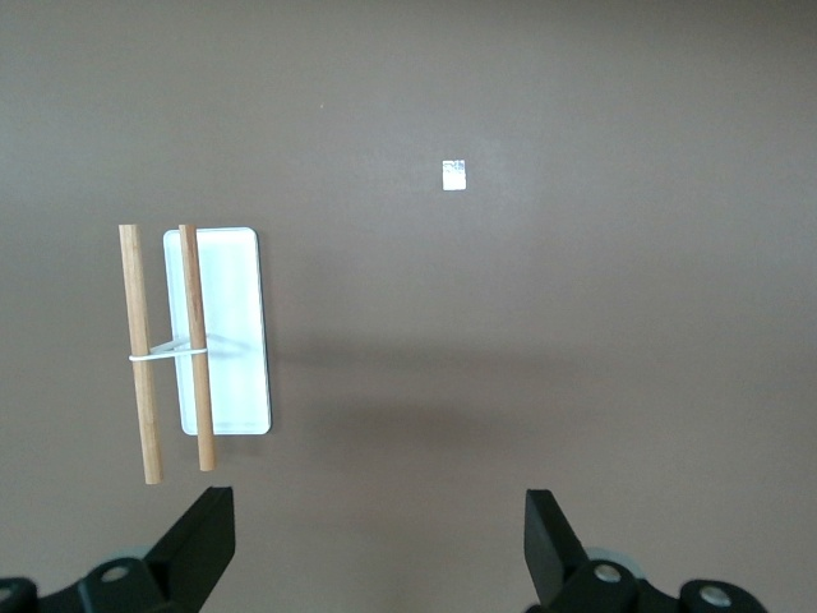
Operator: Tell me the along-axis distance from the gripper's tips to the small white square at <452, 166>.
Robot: 385 mm
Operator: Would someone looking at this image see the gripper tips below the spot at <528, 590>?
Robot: No
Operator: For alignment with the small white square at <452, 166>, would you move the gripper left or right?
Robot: Right
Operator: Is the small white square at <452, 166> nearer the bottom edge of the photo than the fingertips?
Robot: No
